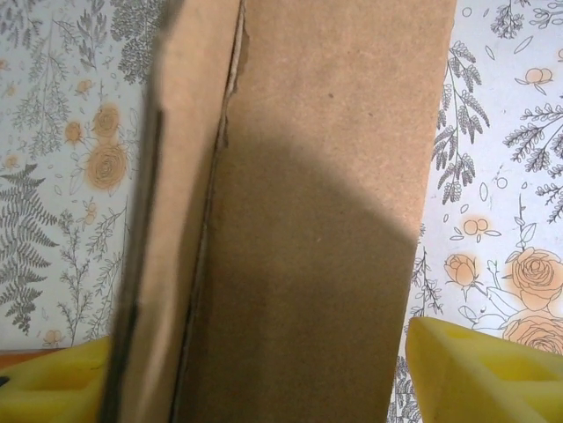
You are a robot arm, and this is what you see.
- more distant of the spot at (388, 173) / the spot at (441, 216): The spot at (441, 216).
- lens-to-spot at (135, 145) distance: 294 mm.
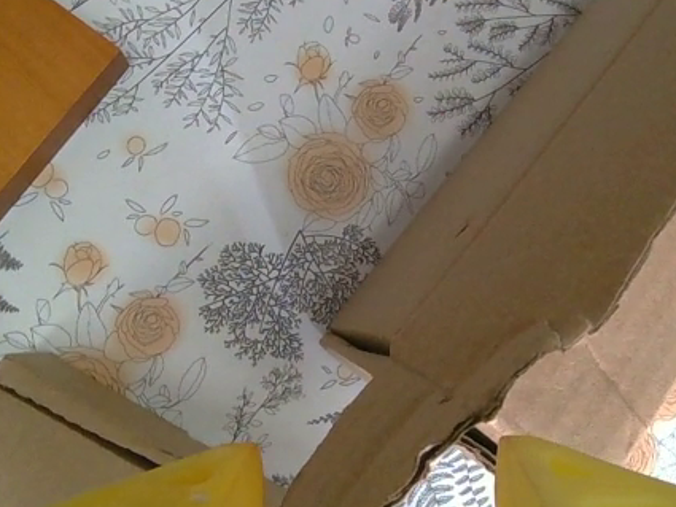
- more distant of the spot at (54, 232) / the spot at (5, 447): The spot at (54, 232).
- lens-to-spot at (236, 409) distance: 279 mm.
